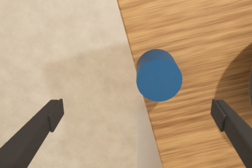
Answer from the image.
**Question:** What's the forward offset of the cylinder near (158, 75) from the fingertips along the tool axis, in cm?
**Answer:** about 9.4 cm

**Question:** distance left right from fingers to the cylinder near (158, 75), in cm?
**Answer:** right: 2.0 cm

